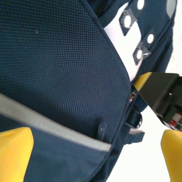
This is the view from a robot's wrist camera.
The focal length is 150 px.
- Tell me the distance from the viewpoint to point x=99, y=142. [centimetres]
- ~16.4 cm
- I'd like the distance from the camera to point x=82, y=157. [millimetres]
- ~158 mm
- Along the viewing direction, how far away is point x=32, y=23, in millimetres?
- ~103 mm
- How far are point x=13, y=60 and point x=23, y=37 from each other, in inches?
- ~0.7 in
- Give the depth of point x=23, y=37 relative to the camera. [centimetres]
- ~10.3 cm
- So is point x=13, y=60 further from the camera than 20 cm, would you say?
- no
